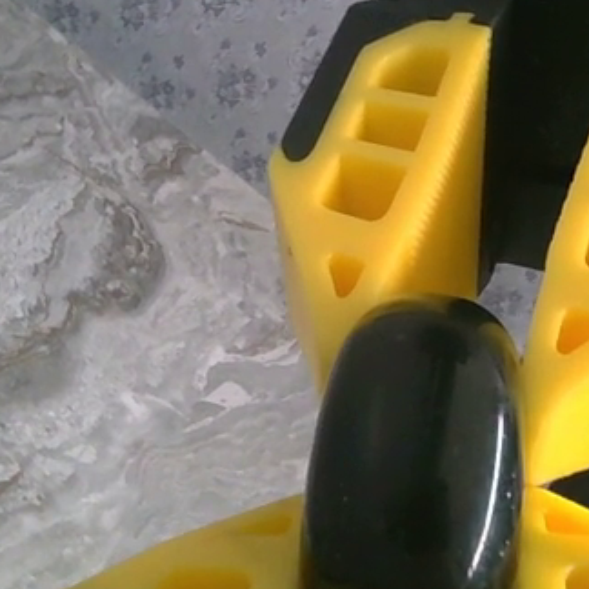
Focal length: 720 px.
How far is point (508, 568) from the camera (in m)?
0.061
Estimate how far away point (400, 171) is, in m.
0.103
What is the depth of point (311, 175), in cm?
10.4
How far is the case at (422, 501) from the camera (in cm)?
6.3
